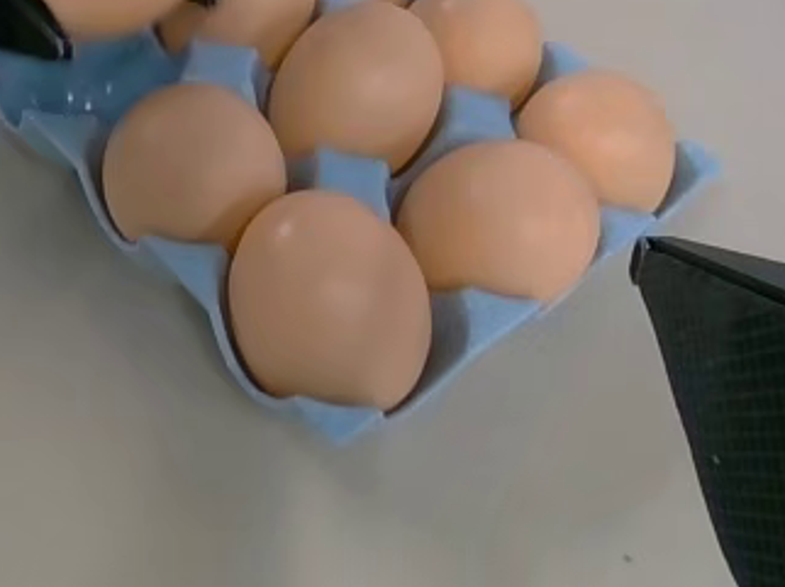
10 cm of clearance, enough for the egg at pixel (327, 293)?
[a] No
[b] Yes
b
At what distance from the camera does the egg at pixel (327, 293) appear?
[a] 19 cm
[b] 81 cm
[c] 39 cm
a
